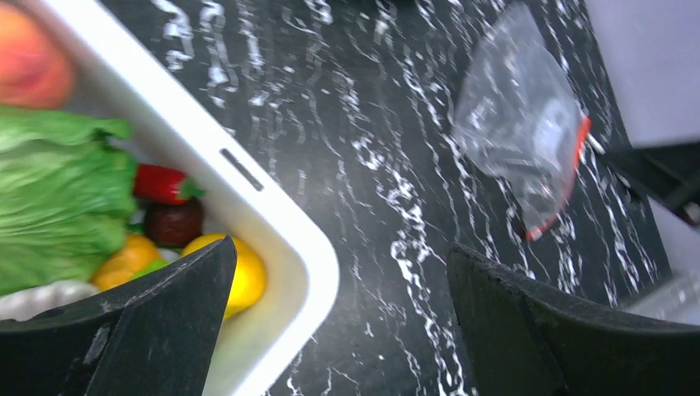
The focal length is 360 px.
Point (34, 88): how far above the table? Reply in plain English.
Relative to the table, the height of point (34, 88) is 10.3 centimetres.
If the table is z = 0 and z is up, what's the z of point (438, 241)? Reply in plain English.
Relative to the table, the height of point (438, 241) is 0.0 centimetres.
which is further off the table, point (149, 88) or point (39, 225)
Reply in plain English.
Of point (149, 88) and point (39, 225), point (149, 88) is higher.
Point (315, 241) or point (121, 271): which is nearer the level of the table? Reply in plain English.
The one that's lower is point (121, 271).
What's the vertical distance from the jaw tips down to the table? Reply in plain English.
To bring its tips level with the table, the hand must descend 23.9 centimetres.
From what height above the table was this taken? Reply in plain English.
The camera is 38.0 centimetres above the table.
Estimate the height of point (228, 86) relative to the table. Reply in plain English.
Relative to the table, the height of point (228, 86) is 0.0 centimetres.
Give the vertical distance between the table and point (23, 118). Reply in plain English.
Relative to the table, the height of point (23, 118) is 14.3 centimetres.
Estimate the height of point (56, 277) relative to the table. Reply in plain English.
Point (56, 277) is 9.6 centimetres above the table.
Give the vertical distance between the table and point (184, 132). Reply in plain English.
Point (184, 132) is 14.7 centimetres above the table.
